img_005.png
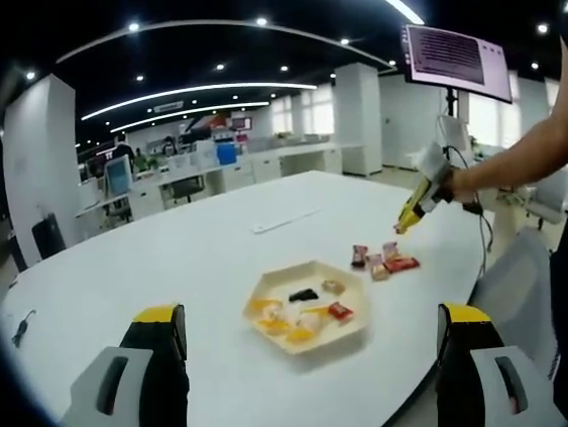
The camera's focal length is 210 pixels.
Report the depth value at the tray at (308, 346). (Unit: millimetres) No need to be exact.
257 mm.
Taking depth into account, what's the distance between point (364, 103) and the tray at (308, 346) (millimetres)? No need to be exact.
4641 mm.
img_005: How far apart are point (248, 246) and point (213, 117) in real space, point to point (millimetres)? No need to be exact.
6607 mm.
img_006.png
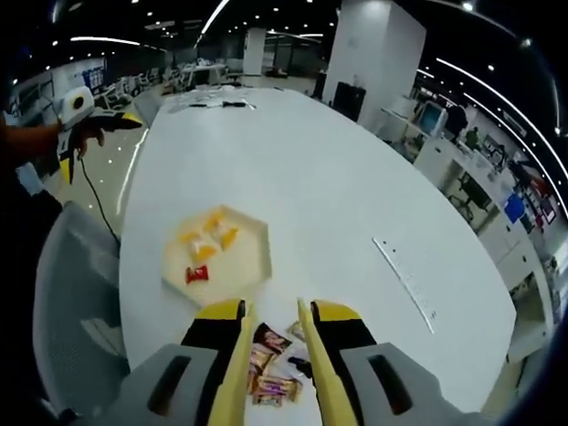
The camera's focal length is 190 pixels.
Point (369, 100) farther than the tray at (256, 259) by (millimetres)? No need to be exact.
1813 mm.
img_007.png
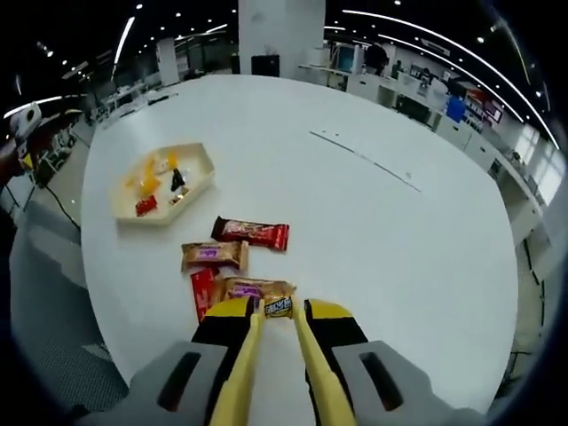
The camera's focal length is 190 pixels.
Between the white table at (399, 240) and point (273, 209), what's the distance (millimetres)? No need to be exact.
195 mm.
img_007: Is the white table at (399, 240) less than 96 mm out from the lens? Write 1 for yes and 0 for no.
0
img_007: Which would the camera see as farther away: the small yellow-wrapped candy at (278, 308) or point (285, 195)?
Point (285, 195).
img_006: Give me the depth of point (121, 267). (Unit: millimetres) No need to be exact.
285 mm.
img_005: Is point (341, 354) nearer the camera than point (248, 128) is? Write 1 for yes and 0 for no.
1
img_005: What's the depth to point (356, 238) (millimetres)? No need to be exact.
569 mm.
